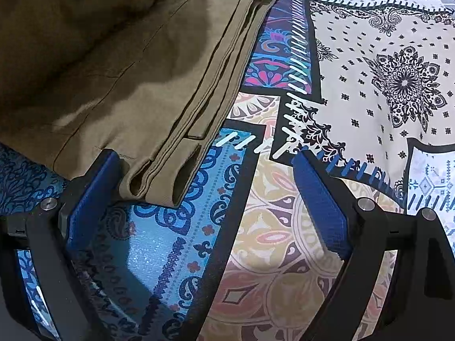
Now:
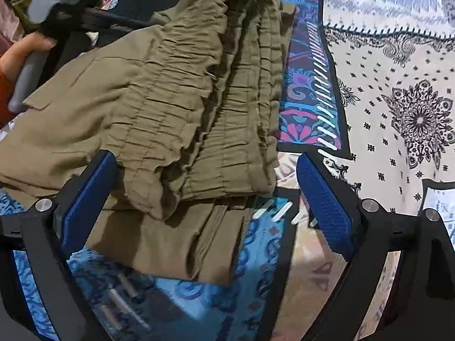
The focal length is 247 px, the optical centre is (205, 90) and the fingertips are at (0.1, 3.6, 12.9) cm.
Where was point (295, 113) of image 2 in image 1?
[267, 62]
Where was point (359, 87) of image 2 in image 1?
[339, 48]
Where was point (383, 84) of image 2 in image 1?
[366, 50]
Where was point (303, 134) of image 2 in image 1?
[273, 79]
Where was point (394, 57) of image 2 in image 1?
[380, 27]
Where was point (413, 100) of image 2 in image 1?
[397, 65]
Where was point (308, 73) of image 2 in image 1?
[285, 33]
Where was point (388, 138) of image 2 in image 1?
[366, 92]
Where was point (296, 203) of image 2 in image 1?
[260, 137]
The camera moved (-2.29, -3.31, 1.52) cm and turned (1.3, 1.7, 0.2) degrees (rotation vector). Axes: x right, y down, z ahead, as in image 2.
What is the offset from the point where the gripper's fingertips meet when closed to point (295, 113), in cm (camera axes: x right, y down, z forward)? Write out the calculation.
In image 1: (267, 62)
Lens distortion: small
Corrected for the turn = (267, 62) rotated by (-1.3, -1.7, -0.2) degrees = (259, 68)
Shift in y = 68 − 113 = -45 px
Pixels from centre = 68 − 90 = -22 px
Depth = (focal length × move down − pixels from centre × move ahead) ÷ shift = (247 × (-3.31) − (-22) × 1.52) ÷ (-45) = (-817.57 − (-33.44)) ÷ (-45) = -784.13 ÷ (-45) = 17.4 cm
Right of the camera ≈ 6.6 cm
Down from the camera ≈ 1.7 cm
From the fingertips = (right, down, depth) − fingertips = (6.6, 1.7, 17.4) − (0.1, 3.6, 12.9) = (6.5, -1.9, 4.5) cm
Would the fingertips close on that exact spot? no
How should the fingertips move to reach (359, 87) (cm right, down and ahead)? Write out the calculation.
In image 1: (339, 48)
Lens distortion: too large to triangulate
Depth by eye ≈ 19.9 cm
Right of the camera ≈ 14.4 cm
Down from the camera ≈ -0.2 cm
From the fingertips = (right, down, depth) − fingertips = (14.4, -0.2, 19.9) − (0.1, 3.6, 12.9) = (14.3, -3.8, 7.0) cm
Would the fingertips close on that exact spot? no
